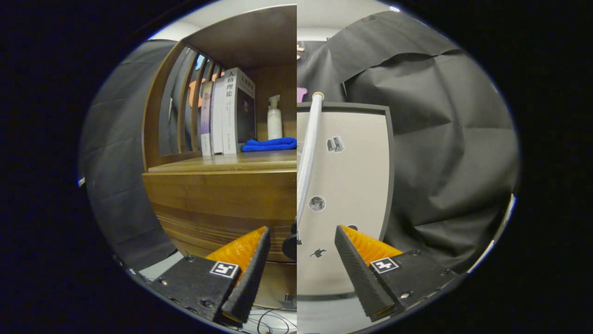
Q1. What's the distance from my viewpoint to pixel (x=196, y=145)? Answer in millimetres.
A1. 310 millimetres

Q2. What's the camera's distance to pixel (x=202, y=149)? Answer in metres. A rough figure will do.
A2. 0.33 metres

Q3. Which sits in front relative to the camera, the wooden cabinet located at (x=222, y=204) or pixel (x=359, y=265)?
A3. pixel (x=359, y=265)

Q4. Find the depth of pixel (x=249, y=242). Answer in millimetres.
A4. 101 millimetres

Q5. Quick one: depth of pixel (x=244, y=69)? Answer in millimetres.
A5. 418 millimetres

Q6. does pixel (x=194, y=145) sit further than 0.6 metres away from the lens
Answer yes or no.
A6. no

